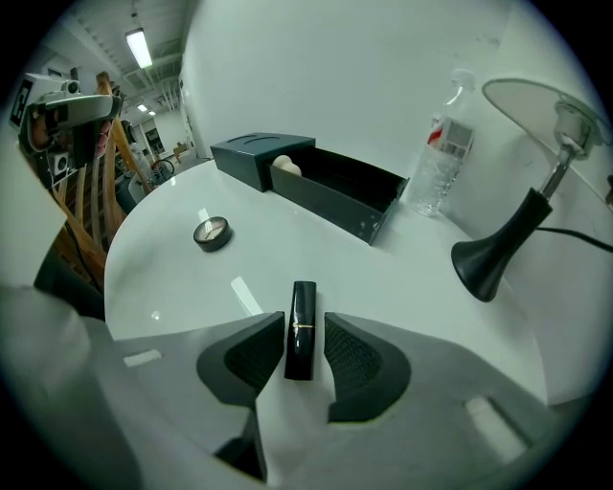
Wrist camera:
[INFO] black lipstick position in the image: [301, 329]
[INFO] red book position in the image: No red book visible.
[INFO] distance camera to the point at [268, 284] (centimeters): 14
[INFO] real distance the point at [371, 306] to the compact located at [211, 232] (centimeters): 20
